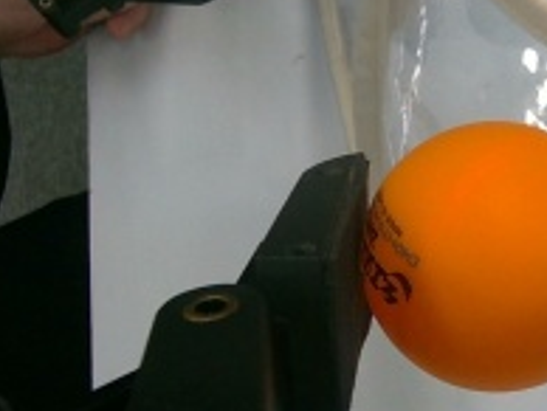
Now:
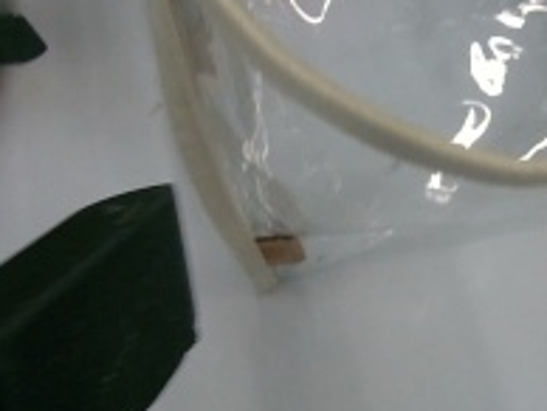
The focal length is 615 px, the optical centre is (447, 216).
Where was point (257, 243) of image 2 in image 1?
hidden
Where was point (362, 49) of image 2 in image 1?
[499, 20]
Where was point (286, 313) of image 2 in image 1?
hidden
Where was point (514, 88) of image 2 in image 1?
out of view
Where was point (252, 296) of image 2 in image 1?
hidden
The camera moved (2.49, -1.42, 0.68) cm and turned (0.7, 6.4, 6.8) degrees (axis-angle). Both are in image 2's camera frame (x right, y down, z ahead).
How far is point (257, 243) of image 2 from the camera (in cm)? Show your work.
Same point in image 1: hidden, so can't triangulate
Estimated depth ≈ 25.8 cm
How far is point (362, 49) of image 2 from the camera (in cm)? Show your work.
Same point in image 1: (499, 20)
Lens distortion: small
Corrected for the turn = (499, 20) rotated by (-0.7, -6.4, -6.8) degrees = (407, 28)
Disparity in x = 407 - 362 = 45 px
Pixels from centre = 407 - 447 = -40 px
Depth = (focal length × move right - pixels from centre × move ahead) / disparity = (615 × 2.49 - (-40) × 0.68) / 45 = (1531.35 - (-27.2)) / 45 = 1558.55 / 45 = 34.6 cm
